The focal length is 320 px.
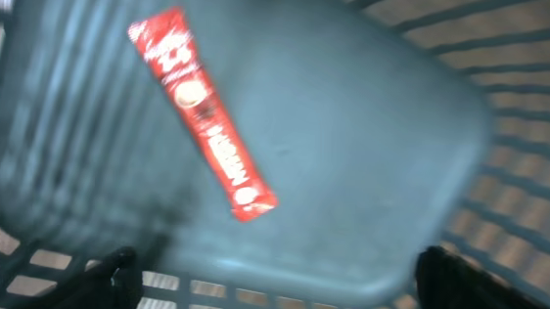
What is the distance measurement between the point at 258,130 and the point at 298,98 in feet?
0.126

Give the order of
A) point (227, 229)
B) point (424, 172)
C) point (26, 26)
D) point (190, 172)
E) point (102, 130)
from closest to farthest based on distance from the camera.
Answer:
point (26, 26) < point (102, 130) < point (190, 172) < point (227, 229) < point (424, 172)

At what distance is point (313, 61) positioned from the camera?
231mm

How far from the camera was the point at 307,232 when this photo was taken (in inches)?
10.72

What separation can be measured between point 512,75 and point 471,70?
1.10 inches

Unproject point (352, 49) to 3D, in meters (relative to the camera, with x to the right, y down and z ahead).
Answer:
(0.058, -0.079, 0.234)

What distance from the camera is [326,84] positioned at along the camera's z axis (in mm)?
238

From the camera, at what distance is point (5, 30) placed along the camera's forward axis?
0.558 ft

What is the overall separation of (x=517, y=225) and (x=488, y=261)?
0.121ft

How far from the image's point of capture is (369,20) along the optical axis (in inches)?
8.72

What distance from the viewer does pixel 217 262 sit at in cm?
25.9

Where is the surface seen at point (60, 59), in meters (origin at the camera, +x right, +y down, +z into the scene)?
(-0.130, -0.058, 0.193)

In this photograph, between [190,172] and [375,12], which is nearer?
[375,12]

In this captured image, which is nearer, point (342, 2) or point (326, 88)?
point (342, 2)

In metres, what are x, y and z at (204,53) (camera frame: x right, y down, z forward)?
(-0.047, -0.067, 0.212)

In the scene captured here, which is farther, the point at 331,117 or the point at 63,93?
the point at 331,117

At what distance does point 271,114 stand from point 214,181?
0.066 meters

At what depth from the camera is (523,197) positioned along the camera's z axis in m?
0.244

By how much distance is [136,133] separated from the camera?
8.55 inches

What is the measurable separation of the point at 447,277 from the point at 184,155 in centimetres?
18.8

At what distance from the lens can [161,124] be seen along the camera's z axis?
0.219 metres

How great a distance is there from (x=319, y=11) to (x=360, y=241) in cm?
19.7

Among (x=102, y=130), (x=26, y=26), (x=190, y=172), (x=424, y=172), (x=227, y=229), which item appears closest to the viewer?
(x=26, y=26)
